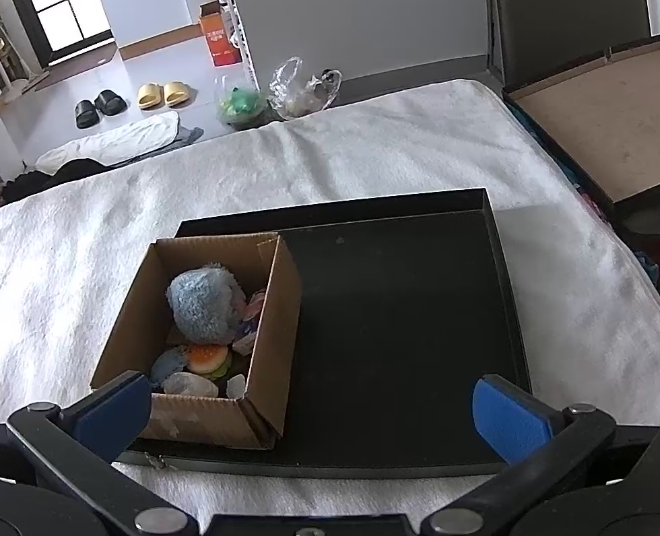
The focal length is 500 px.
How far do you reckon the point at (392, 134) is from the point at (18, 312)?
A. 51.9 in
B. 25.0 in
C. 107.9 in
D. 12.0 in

B. 25.0 in

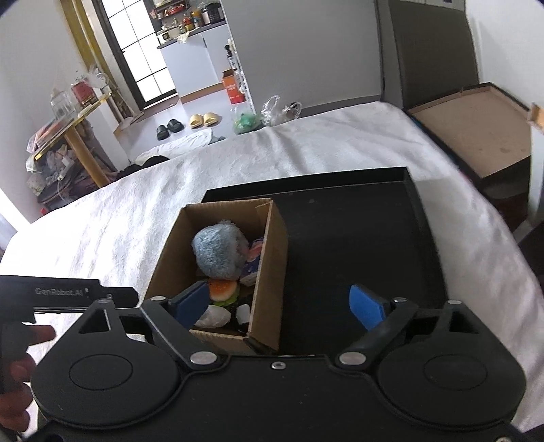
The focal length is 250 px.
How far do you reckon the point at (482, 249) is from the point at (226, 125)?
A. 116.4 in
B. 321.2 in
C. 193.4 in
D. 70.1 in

D. 70.1 in

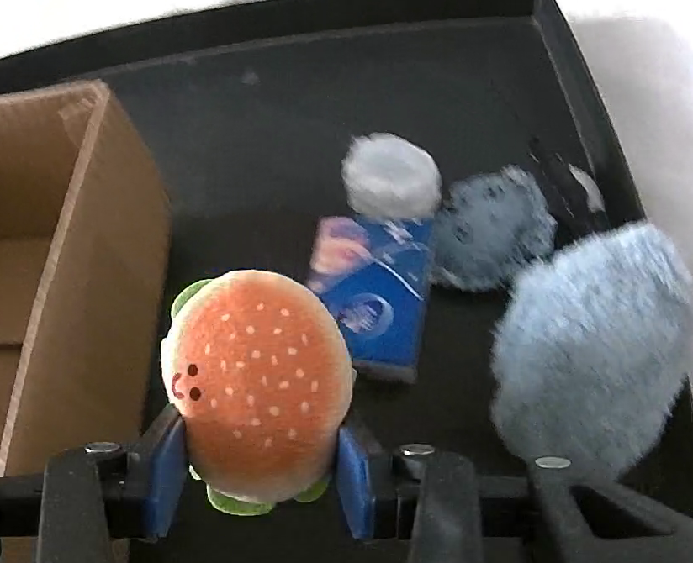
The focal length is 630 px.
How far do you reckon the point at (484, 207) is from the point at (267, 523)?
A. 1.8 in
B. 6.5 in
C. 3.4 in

B. 6.5 in

